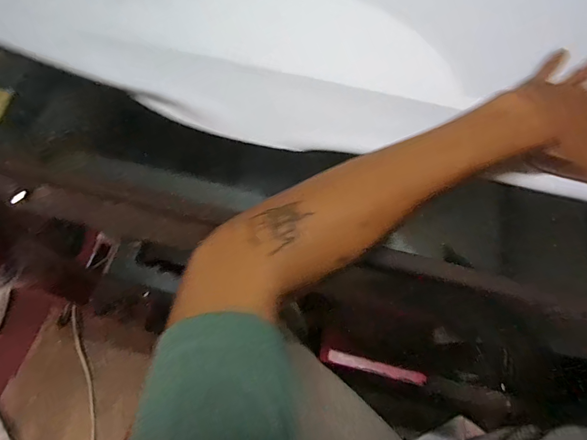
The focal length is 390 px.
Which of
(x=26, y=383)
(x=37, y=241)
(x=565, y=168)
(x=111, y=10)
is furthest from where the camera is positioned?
(x=26, y=383)

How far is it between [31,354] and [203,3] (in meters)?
0.971

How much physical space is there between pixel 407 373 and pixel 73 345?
0.907 m

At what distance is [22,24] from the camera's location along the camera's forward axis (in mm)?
367

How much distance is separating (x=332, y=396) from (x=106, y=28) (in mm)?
501

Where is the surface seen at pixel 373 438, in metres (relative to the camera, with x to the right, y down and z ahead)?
(0.101, 0.275, 0.489)

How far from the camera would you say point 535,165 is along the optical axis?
324mm

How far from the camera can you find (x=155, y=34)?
408 millimetres

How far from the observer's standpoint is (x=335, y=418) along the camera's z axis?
1.620ft

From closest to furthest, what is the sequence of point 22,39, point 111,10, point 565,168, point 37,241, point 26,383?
point 565,168, point 22,39, point 111,10, point 37,241, point 26,383

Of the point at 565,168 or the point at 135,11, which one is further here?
the point at 135,11

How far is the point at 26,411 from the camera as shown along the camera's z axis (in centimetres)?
94.2

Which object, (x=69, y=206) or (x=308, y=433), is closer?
(x=308, y=433)

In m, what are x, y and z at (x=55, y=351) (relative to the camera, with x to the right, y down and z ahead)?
(-0.614, 0.341, 1.005)

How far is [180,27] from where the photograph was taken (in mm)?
423

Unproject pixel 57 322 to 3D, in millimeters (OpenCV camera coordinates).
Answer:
(-615, 268, 1012)

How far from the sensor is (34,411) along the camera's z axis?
37.31 inches

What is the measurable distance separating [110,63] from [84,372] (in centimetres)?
95.5

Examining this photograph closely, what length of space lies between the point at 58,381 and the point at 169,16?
0.973m

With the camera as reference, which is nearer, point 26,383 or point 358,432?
point 358,432

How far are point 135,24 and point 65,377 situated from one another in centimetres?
95.5

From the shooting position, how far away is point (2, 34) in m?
0.356

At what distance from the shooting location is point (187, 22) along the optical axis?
42.8 cm
